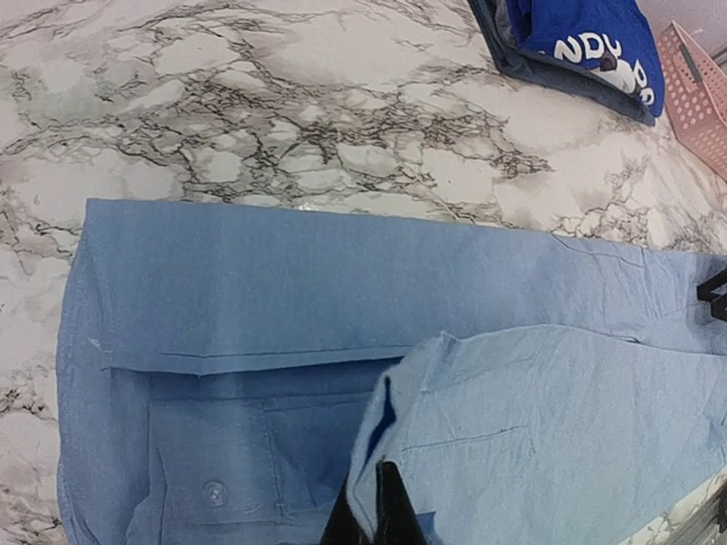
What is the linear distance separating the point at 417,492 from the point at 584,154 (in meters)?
0.318

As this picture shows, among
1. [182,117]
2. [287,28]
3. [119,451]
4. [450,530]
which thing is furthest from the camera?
[287,28]

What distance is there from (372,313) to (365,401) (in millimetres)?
46

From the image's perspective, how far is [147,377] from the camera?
0.163 metres

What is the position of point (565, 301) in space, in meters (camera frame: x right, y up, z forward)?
(0.138, -0.015, 0.248)

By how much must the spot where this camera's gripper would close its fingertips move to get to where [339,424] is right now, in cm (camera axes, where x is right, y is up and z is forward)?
(-1.7, -1.9, 9.0)

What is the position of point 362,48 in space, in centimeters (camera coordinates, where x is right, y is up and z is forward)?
(-0.6, 17.8, 25.7)

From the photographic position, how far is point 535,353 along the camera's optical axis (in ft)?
0.740

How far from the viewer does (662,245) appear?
0.328 meters

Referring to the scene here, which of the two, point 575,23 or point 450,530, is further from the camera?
point 575,23

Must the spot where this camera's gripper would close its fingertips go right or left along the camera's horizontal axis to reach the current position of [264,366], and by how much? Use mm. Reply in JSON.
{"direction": "left", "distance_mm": 52}

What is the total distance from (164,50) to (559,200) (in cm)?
32.3

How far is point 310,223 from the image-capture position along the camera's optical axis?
20.4cm

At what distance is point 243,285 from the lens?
18.2 centimetres

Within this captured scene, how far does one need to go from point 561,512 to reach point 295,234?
251mm

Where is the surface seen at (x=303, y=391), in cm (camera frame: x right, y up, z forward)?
(-3.3, -5.5, 18.3)

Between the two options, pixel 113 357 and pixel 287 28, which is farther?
pixel 287 28

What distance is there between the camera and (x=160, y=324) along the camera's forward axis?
6.56 inches

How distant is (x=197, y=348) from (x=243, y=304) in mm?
31

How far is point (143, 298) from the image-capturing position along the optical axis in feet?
0.547

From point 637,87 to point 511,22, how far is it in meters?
0.157

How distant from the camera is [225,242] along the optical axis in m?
0.184

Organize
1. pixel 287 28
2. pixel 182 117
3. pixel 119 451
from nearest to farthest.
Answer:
pixel 119 451 < pixel 182 117 < pixel 287 28

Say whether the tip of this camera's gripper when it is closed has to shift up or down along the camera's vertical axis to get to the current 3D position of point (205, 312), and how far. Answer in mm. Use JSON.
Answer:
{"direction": "up", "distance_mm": 37}

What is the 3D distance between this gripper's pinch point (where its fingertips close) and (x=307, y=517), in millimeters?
101

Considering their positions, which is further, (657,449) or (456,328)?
(657,449)

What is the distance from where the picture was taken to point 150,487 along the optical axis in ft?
0.485
